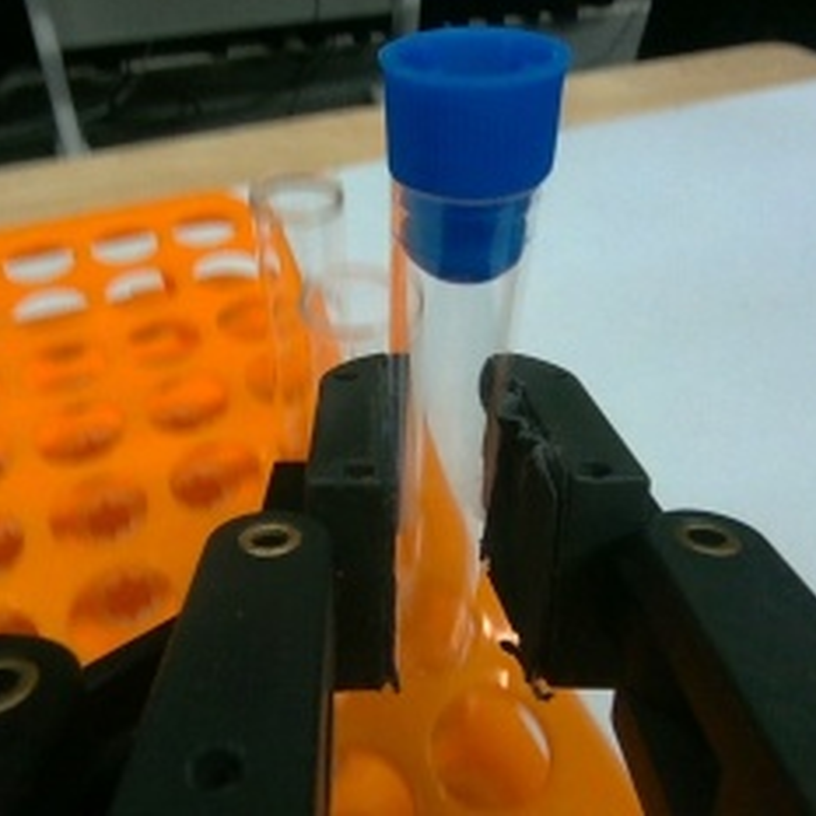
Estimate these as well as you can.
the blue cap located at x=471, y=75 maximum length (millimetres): 21
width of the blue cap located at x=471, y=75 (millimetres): 13
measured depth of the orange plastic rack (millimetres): 155
